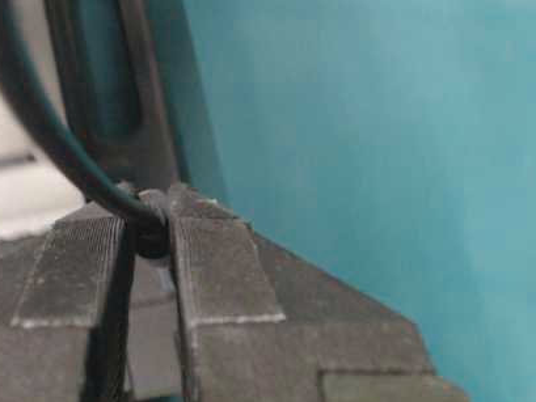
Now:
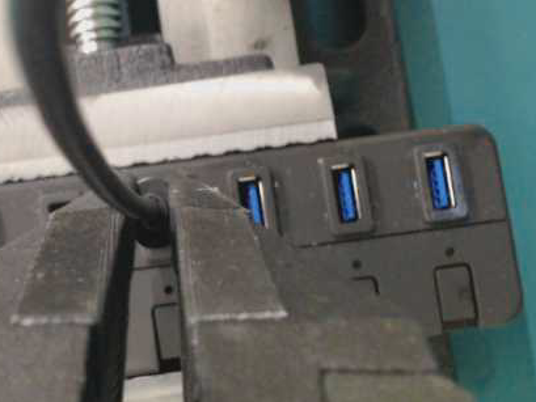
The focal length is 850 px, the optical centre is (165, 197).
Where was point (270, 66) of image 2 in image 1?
[33, 159]
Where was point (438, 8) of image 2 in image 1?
[211, 101]
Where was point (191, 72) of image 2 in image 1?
out of view
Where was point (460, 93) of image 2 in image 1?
[235, 174]
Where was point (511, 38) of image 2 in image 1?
[276, 124]
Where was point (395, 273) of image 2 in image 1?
[148, 337]
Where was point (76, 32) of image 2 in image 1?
out of view
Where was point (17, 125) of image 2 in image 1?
out of view
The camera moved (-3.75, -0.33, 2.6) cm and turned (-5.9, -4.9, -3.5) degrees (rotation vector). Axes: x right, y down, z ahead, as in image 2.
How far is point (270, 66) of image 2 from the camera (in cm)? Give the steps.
Match in image 1: (33, 159)
Lens distortion: small
With the camera's turn undone = (33, 159) rotated by (5.9, 4.9, 3.5) degrees = (111, 66)
Parallax in x = 111 - 270 = -159 px
Pixels from centre = 111 - 165 = -54 px
Depth = (focal length * move right - pixels from centre * move ahead) / parallax = (850 * (-3.75) - (-54) * 2.6) / (-159) = (-3187.5 - (-140.4)) / (-159) = -3047.1 / (-159) = 19.2 cm
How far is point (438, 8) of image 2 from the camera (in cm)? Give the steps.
Match in image 1: (211, 101)
Lens distortion: small
With the camera's turn undone = (211, 101) rotated by (5.9, 4.9, 3.5) degrees = (295, 15)
Parallax in x = 295 - 438 = -143 px
Pixels from centre = 295 - 165 = 130 px
Depth = (focal length * move right - pixels from centre * move ahead) / parallax = (850 * (-3.75) - 130 * 2.6) / (-143) = (-3187.5 - 338) / (-143) = -3525.5 / (-143) = 24.7 cm
